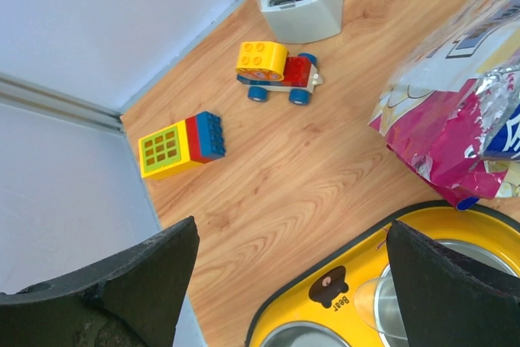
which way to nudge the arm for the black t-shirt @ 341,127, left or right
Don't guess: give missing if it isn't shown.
missing
